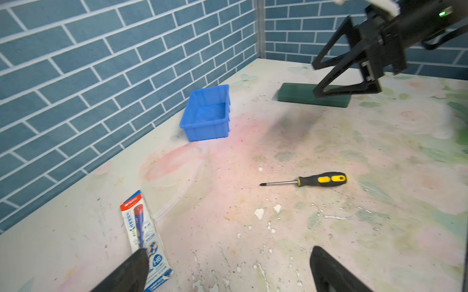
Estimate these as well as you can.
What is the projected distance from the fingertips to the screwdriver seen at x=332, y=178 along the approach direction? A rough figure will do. 18 cm
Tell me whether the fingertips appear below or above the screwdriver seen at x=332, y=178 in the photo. below
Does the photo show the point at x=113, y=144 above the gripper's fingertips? yes
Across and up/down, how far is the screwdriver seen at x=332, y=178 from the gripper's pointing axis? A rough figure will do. right 19 cm, down 9 cm
